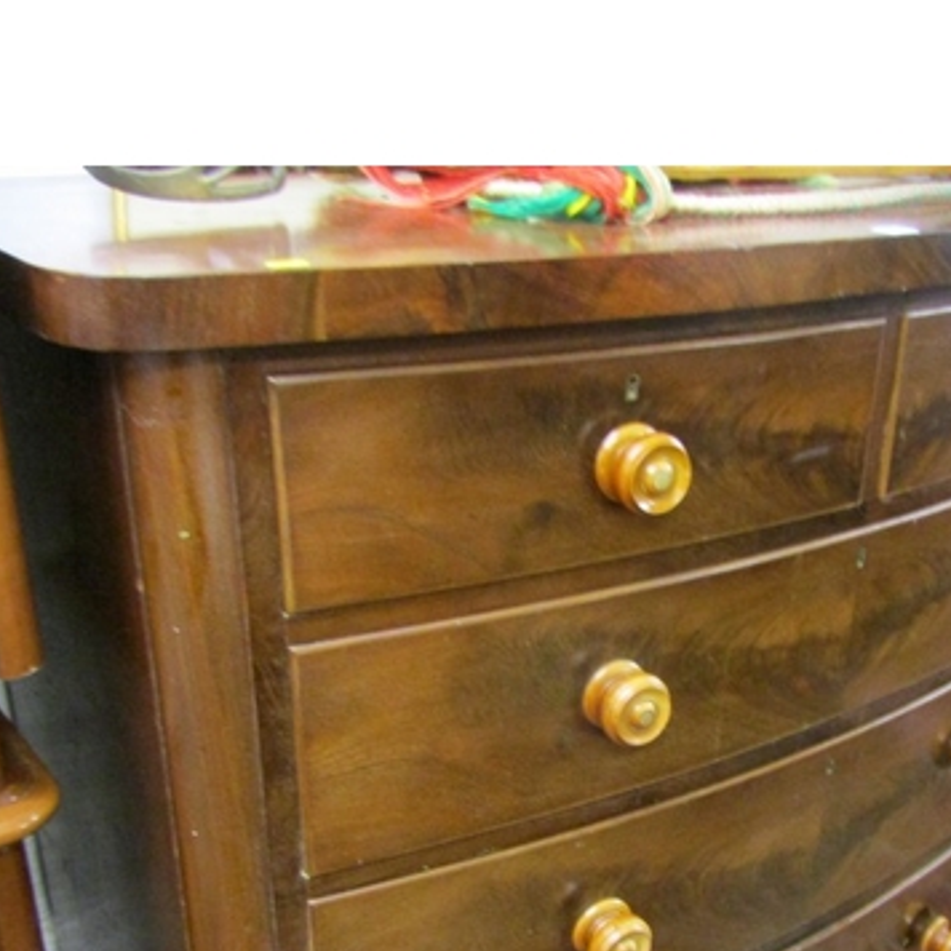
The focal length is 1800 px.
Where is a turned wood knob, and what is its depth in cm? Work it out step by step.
Pixel: (642, 468)
Edge pixels: (599, 447), (687, 490)
Size in the image = sqrt((687 - 599)^2 + (490 - 447)^2) = 98 px
Physical size: about 7.7 cm
Distance = focal length * physical size / size in the image = 1800 * 7.7 / 98 = 141.4 cm
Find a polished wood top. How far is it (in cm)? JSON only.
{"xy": [500, 260], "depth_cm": 131.0}
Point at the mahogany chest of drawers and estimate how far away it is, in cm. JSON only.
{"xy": [562, 639], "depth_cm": 149.1}
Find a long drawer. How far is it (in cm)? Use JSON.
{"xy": [701, 661], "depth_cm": 159.8}
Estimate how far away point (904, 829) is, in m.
1.969
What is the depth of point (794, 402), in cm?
154.3
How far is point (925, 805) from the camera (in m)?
1.987
